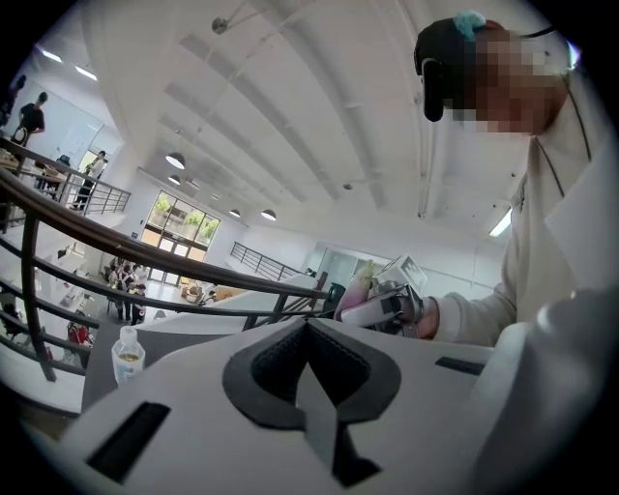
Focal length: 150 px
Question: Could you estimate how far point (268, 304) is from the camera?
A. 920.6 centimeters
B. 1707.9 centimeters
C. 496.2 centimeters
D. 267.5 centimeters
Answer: D.

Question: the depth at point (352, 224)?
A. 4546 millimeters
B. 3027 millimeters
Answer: A.

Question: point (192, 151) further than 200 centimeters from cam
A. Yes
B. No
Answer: A.

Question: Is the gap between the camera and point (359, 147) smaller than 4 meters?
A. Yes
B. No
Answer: A.

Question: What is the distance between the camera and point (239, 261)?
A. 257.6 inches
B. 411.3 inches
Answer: A.

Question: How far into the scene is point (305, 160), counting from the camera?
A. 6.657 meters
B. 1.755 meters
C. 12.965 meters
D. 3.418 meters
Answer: D.

